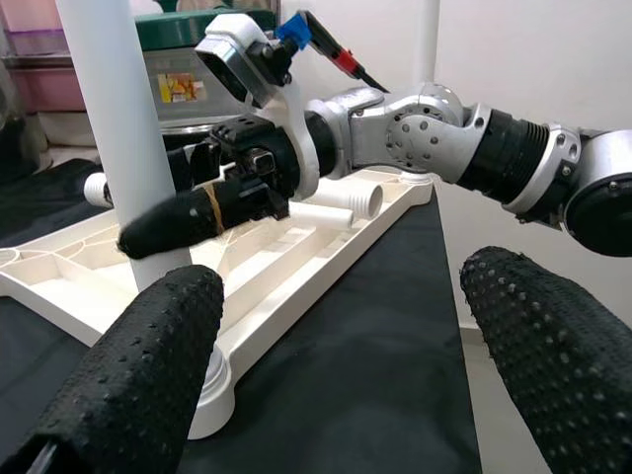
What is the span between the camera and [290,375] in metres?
0.34

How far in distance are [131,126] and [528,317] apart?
0.659ft

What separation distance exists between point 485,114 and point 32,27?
0.99m

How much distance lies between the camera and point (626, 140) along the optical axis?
0.803 ft

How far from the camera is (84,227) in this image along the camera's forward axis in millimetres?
498

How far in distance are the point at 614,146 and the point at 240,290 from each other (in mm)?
309

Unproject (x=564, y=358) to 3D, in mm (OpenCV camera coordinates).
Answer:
(42, 20, 68)

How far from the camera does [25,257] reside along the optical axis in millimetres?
441

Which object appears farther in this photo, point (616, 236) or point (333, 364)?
point (333, 364)

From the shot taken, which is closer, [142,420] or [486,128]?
[142,420]

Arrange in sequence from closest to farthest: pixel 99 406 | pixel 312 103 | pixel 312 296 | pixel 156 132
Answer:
1. pixel 99 406
2. pixel 156 132
3. pixel 312 103
4. pixel 312 296

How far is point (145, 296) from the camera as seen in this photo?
79 millimetres

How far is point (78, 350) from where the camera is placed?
359 millimetres

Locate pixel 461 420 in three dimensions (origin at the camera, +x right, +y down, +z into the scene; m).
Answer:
(0.111, 0.136, 0.304)

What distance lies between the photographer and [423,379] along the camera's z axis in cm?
33.8

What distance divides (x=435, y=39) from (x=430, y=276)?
0.35 metres

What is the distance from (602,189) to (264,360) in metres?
0.28

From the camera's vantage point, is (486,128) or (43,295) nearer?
(486,128)

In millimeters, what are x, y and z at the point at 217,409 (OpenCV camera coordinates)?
(-69, 117, 280)

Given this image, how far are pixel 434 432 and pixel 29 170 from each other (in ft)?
2.97

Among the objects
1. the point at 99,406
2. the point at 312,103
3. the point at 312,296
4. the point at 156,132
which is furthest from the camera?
the point at 312,296

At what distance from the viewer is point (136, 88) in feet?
0.66

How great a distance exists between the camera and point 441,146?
0.27 meters
